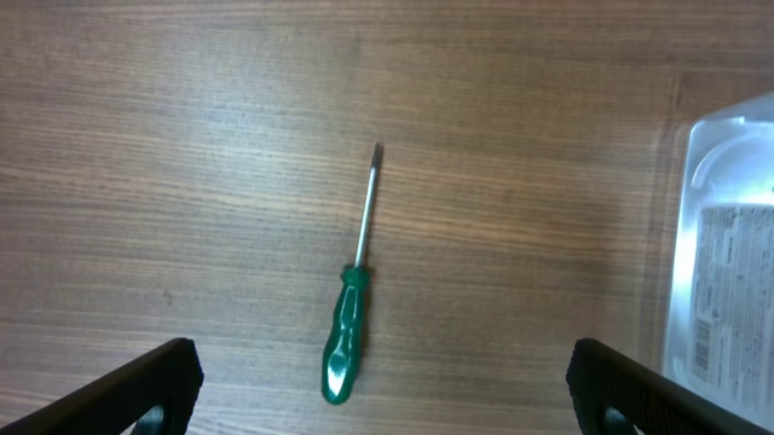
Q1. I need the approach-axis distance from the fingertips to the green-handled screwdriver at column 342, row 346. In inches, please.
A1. About 3.1 inches, forward only.

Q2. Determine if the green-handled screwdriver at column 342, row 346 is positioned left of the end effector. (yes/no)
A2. yes

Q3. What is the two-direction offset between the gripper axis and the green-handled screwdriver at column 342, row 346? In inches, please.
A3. It's 0.9 inches to the left and 2.9 inches down.

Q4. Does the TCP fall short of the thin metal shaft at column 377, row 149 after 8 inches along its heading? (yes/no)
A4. no

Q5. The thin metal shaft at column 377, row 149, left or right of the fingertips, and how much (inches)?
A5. 0.2 inches to the left.

